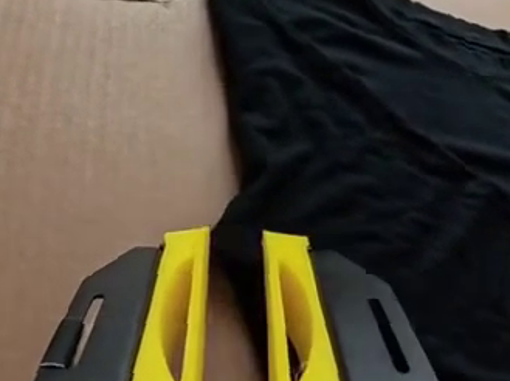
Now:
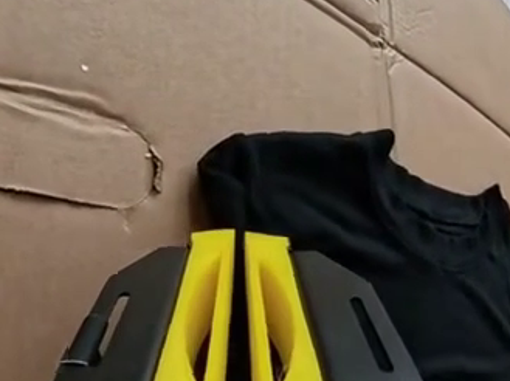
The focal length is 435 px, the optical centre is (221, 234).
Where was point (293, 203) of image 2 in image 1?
[292, 4]
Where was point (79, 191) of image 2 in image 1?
out of view
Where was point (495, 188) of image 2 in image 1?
out of view
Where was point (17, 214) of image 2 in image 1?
[93, 3]
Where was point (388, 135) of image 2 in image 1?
out of view
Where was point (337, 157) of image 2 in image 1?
out of view
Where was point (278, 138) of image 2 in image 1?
out of view
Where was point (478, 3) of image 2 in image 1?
out of view
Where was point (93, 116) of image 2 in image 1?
out of view
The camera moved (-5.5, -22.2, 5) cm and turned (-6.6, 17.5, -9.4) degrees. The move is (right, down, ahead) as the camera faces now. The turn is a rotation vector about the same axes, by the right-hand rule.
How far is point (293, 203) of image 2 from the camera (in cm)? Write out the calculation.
Same point in image 1: (292, 4)
Lens distortion: too large to triangulate
Depth: about 28.6 cm
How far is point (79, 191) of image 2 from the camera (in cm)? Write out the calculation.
Same point in image 1: out of view, so can't triangulate
Depth: about 21.1 cm
